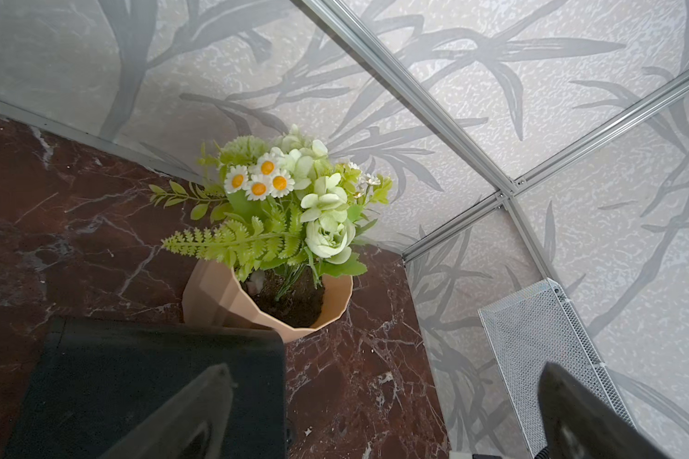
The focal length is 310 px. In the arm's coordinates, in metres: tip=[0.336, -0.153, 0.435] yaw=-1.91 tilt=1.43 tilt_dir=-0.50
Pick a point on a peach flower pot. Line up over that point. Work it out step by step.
Peach flower pot: at (216, 303)
Going straight down, the gripper lands: below the picture
Offset right in the picture ≈ 0.026 m
Offset up in the picture ≈ 0.173 m
Picture right, in the arm's axes = (cos(yaw), sin(yaw)) = (cos(-1.91), sin(-1.91)) = (-0.333, -0.943)
Picture up, in the arm's axes = (-sin(yaw), cos(yaw)) = (0.943, -0.333)
Move = offset right × picture right + offset up × picture up = 0.026 × (-0.333, -0.943) + 0.173 × (0.943, -0.333) = (0.154, -0.082) m
Target = tip + move = (0.336, -0.153) + (0.154, -0.082) = (0.490, -0.235) m
Length of the move = √(0.154² + (-0.082)²) = 0.174 m
Lined up to begin with (within 0.02 m)? 0.174 ≥ 0.02, so no
